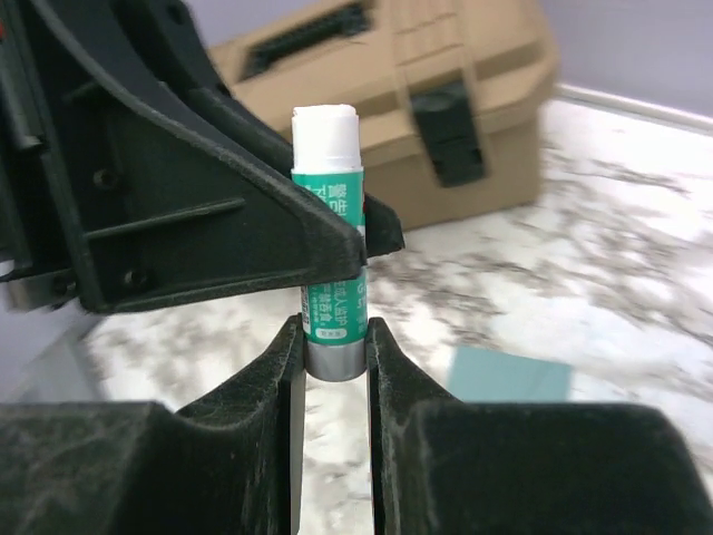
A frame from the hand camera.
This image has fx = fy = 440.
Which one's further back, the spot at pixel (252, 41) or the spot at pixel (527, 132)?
The spot at pixel (252, 41).
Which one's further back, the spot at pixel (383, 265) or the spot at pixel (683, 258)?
The spot at pixel (383, 265).
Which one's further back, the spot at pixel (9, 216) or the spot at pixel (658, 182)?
The spot at pixel (658, 182).
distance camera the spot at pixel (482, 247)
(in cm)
Approx. 50.2 cm.
